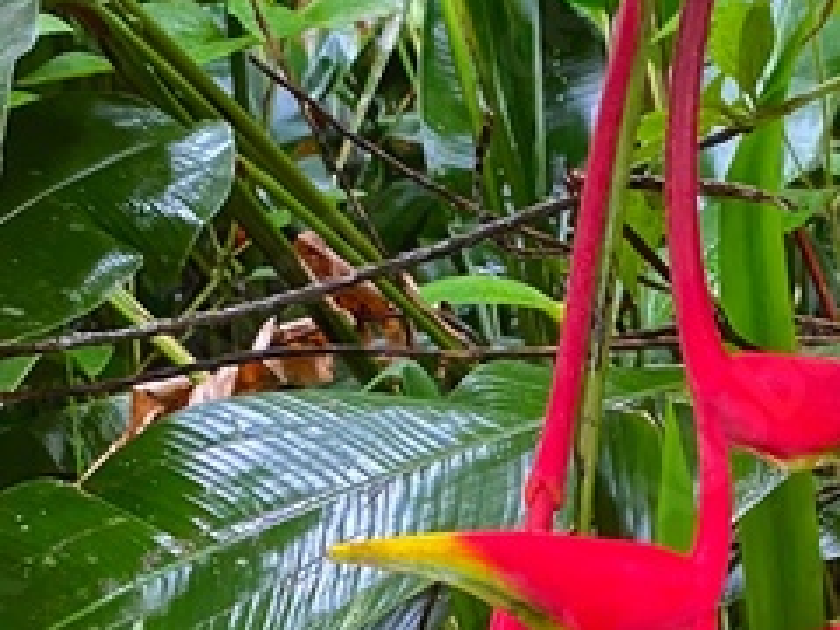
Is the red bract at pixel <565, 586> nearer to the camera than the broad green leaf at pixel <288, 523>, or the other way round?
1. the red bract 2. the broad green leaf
1.
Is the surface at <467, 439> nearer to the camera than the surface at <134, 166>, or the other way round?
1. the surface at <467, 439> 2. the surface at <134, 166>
1.
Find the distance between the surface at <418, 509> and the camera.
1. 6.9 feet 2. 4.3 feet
2.
